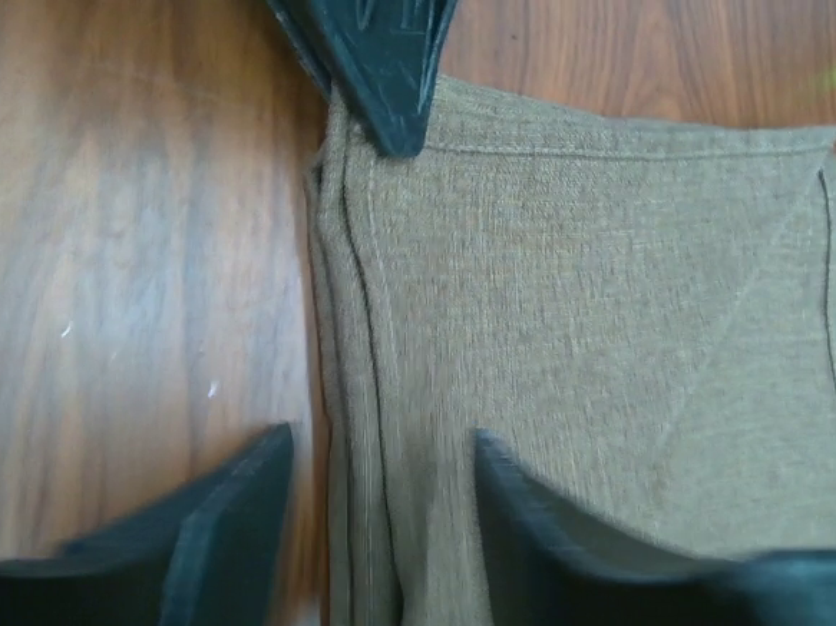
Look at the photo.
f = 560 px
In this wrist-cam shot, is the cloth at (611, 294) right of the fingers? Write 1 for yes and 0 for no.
1

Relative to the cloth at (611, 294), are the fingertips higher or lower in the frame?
lower

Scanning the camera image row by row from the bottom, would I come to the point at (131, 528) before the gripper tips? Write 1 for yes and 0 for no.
1

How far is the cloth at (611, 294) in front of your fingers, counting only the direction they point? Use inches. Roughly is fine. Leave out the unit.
3

